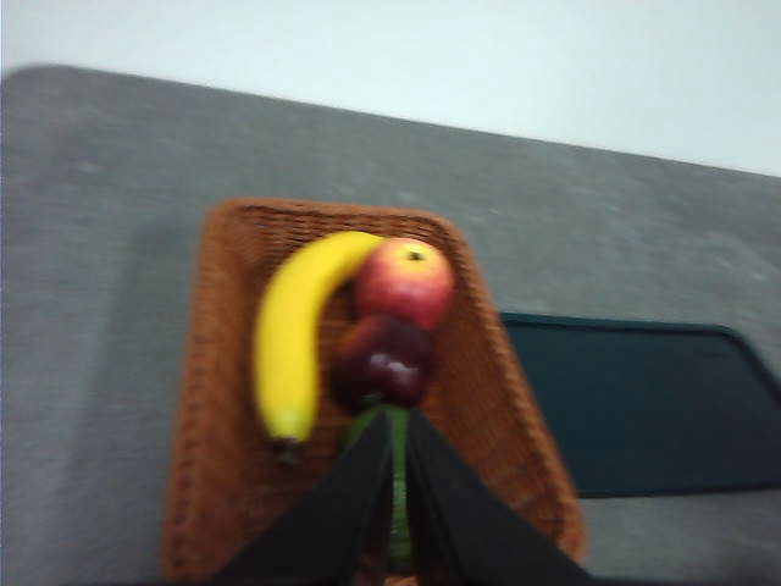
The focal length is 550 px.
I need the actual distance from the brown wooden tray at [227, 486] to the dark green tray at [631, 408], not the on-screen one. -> 30.2cm
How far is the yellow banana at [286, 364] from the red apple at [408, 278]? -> 9.9cm
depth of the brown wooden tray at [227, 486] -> 28.4cm
